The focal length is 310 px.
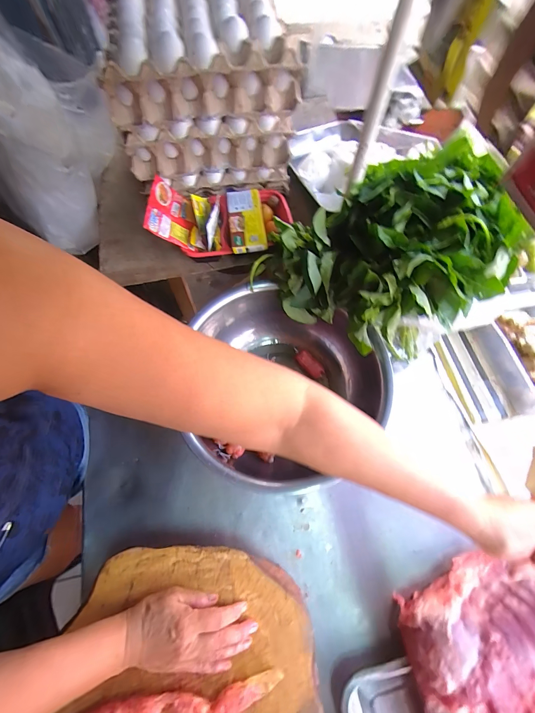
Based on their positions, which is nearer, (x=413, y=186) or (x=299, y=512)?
(x=413, y=186)

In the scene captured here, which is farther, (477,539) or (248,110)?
(248,110)

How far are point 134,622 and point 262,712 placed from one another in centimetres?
19.7

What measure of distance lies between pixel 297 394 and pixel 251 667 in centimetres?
39.5

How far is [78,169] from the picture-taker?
0.58 meters

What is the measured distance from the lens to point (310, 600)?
51.2 centimetres

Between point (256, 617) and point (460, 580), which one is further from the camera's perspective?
point (460, 580)

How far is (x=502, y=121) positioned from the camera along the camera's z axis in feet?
0.66

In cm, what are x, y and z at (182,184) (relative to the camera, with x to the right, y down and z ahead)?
(-16.3, -33.1, 59.0)

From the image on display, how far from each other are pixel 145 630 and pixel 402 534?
422mm

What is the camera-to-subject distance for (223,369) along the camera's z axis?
239mm

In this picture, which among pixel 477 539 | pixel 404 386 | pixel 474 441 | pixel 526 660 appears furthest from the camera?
pixel 404 386

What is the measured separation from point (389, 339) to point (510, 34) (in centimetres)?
33.8

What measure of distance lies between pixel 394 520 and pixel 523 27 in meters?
0.62

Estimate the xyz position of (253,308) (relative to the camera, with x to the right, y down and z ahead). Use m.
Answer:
(-0.027, -0.096, 0.609)

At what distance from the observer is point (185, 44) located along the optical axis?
0.42m

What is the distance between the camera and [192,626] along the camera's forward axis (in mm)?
385

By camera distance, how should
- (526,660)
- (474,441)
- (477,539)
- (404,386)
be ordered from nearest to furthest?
(477,539), (526,660), (474,441), (404,386)

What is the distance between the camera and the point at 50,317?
6.35 inches

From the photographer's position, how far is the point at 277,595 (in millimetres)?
436

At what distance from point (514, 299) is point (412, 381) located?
312 mm

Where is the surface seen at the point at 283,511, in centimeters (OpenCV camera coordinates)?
(2.9, 28.3, 56.0)

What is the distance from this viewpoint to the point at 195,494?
575 mm
